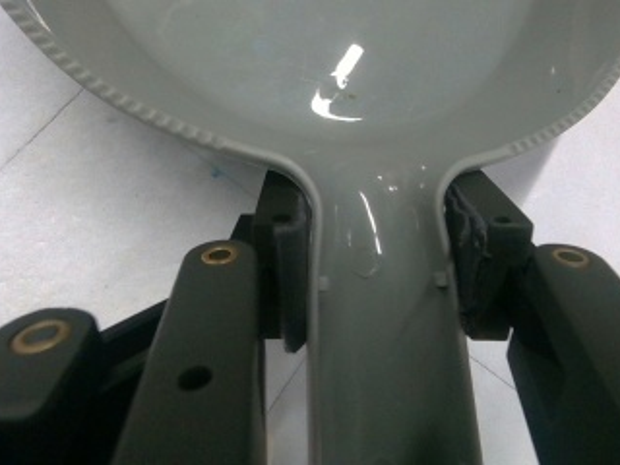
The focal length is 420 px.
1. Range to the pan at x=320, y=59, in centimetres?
~11.3 centimetres
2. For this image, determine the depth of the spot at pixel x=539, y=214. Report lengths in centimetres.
~12.7 centimetres
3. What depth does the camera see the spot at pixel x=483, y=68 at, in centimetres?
~11.6 centimetres
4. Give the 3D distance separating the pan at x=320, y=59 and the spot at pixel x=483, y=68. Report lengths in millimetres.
~47 millimetres
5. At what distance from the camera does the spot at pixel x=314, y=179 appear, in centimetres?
~9.2 centimetres
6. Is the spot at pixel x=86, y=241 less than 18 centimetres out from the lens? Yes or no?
yes
